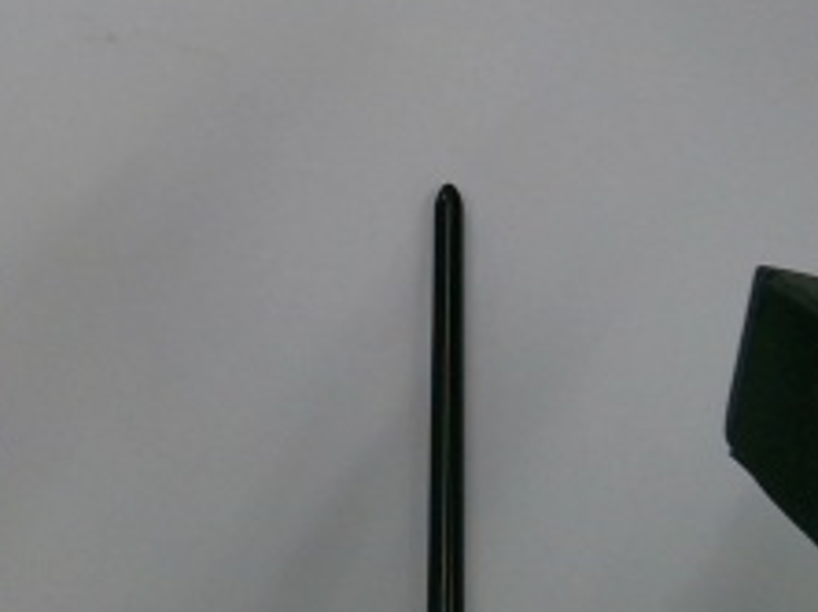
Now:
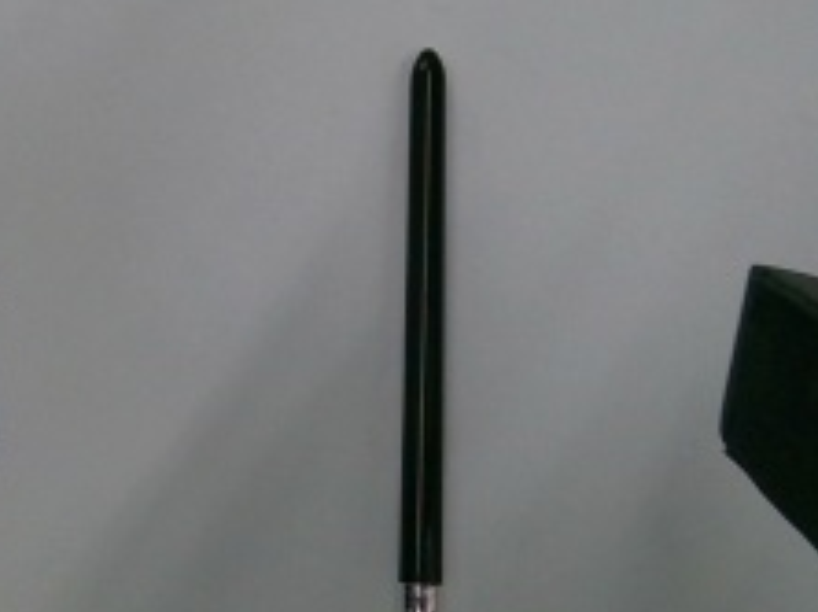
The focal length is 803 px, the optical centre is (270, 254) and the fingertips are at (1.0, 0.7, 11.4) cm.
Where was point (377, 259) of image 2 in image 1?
[406, 352]
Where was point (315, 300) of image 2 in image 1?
[353, 384]
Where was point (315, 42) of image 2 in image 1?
[354, 180]
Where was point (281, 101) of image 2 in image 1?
[327, 227]
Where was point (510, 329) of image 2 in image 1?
[522, 408]
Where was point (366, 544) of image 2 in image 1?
[397, 596]
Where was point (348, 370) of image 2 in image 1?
[380, 440]
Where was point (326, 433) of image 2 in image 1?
[363, 496]
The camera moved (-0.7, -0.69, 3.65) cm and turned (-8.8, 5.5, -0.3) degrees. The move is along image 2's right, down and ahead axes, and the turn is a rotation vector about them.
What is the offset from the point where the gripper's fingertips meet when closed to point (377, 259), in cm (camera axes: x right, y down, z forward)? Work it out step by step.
Match in image 1: (406, 352)
Lens distortion: small
Corrected for the turn = (406, 352) rotated by (8.8, -5.5, 0.3) degrees = (327, 228)
Disparity in x = 327 - 377 = -50 px
Pixels from centre = 327 - 270 = 57 px
Depth = (focal length × move right - pixels from centre × move ahead) / disparity = (803 × (-0.7) - 57 × 3.65) / (-50) = (-562.1 - 208.05) / (-50) = -770.15 / (-50) = 15.4 cm
Right of the camera = (x - centre x) × depth / focal length = (377 - 270) × 15.4 / 803 = 2.1 cm
Down from the camera = (y - centre y) × depth / focal length = (259 - 254) × 15.4 / 803 = 0.1 cm
From the fingertips = (right, down, depth) - fingertips = (2.1, 0.1, 15.4) - (1.0, 0.7, 11.4) = (1.1, -0.6, 4.0) cm
Would closing now pinch that exact spot? no
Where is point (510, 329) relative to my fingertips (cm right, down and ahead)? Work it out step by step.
Match in image 1: (522, 408)
Lens distortion: small
Corrected for the turn = (522, 408) rotated by (8.8, -5.5, 0.3) degrees = (435, 282)
Disparity in x = 435 - 510 = -75 px
Pixels from centre = 435 - 270 = 165 px
Depth = (focal length × move right - pixels from centre × move ahead) / disparity = (803 × (-0.7) - 165 × 3.65) / (-75) = (-562.1 - 602.25) / (-75) = -1164.35 / (-75) = 15.5 cm
Right of the camera = (x - centre x) × depth / focal length = (510 - 270) × 15.5 / 803 = 4.6 cm
Down from the camera = (y - centre y) × depth / focal length = (329 - 254) × 15.5 / 803 = 1.4 cm
From the fingertips = (right, down, depth) - fingertips = (4.6, 1.4, 15.5) - (1.0, 0.7, 11.4) = (3.6, 0.7, 4.1) cm
Would closing now pinch that exact spot? no
